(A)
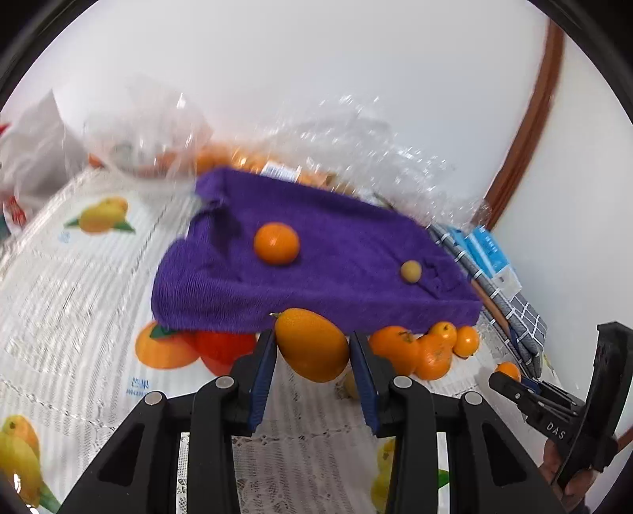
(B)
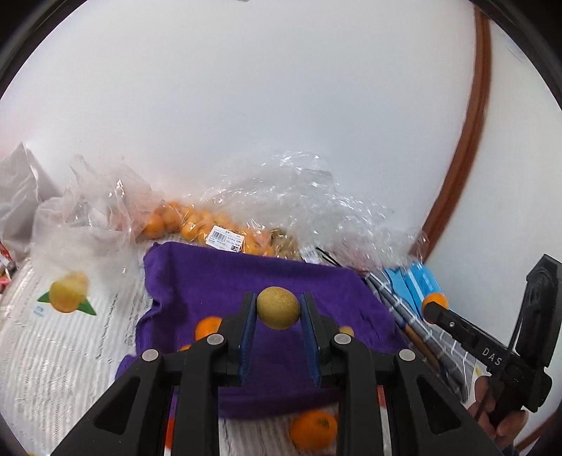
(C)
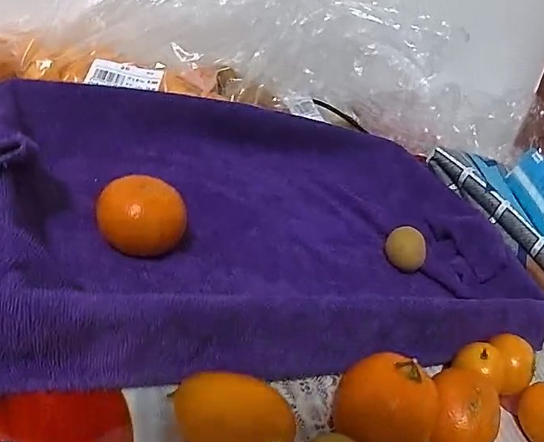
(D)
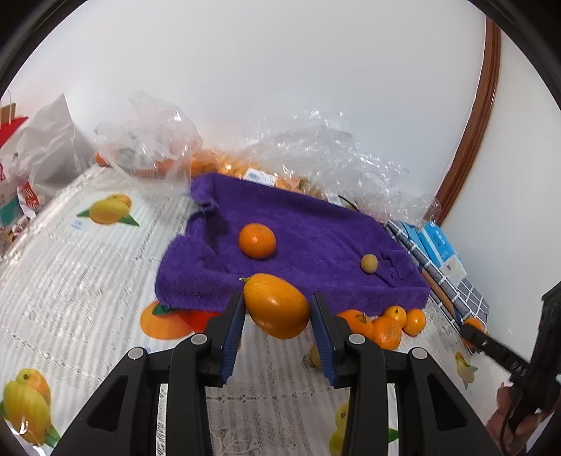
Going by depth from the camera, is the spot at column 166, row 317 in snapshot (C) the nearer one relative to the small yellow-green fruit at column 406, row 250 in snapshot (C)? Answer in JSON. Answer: {"result": true}
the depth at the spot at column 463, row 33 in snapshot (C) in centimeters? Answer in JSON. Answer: {"result_cm": 60.0}
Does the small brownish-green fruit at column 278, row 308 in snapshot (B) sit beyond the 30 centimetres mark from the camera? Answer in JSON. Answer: {"result": false}
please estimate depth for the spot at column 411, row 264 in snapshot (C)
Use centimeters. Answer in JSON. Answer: {"result_cm": 30.3}
